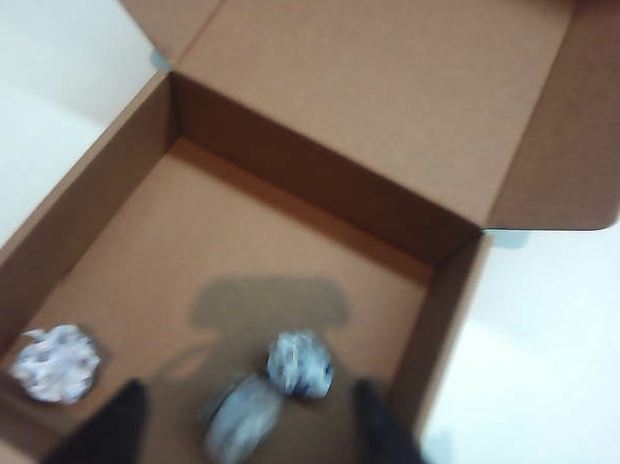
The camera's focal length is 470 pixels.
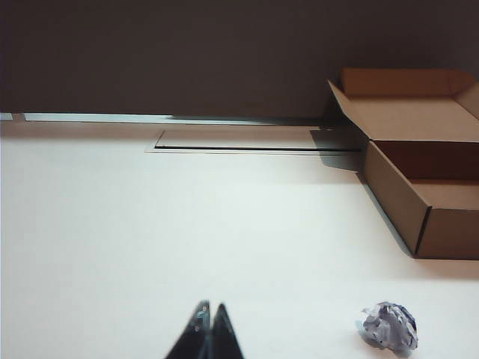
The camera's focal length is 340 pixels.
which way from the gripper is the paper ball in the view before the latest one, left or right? left
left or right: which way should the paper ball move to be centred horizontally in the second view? left
